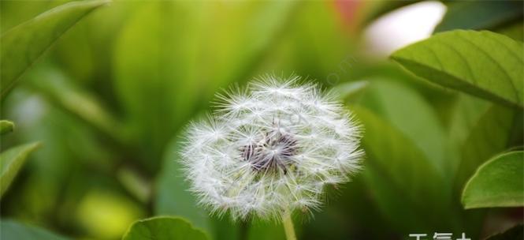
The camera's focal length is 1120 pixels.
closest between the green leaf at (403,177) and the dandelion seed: The dandelion seed.
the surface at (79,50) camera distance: 410 mm.
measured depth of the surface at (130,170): 384 mm.
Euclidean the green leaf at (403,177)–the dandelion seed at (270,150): 72 mm.
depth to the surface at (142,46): 369 mm.
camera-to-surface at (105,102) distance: 406 mm.
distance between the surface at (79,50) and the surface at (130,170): 55 mm.
